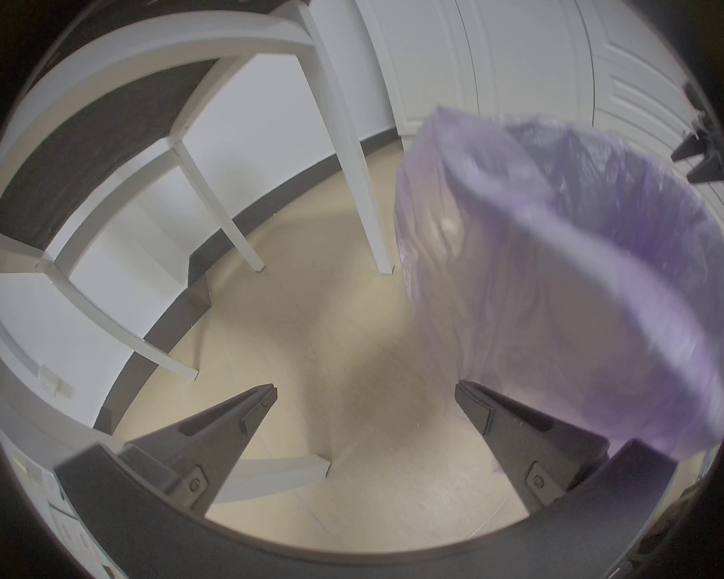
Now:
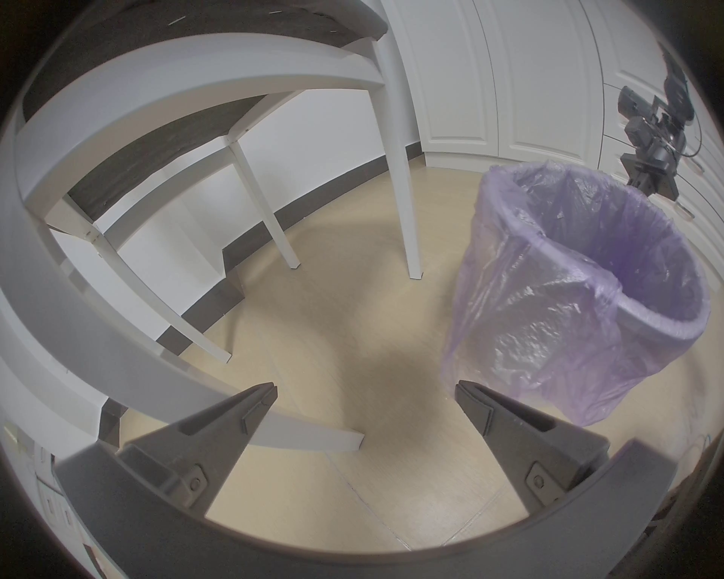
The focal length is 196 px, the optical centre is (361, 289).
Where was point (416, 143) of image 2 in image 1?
[393, 127]
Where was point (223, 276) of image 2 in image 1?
[185, 287]
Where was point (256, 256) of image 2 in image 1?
[225, 259]
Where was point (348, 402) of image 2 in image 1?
[307, 424]
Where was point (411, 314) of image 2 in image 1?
[377, 319]
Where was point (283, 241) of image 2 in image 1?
[245, 246]
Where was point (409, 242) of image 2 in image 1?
[370, 234]
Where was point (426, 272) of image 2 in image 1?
[396, 267]
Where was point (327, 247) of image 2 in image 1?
[293, 244]
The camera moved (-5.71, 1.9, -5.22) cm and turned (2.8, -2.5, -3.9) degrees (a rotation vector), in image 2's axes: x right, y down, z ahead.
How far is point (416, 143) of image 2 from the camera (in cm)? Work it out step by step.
Same point in image 1: (393, 127)
Lens distortion: too large to triangulate
Depth by eye ≈ 106.3 cm
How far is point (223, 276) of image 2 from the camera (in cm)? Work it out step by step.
Same point in image 1: (185, 287)
Lens distortion: too large to triangulate
Depth by eye ≈ 50.0 cm
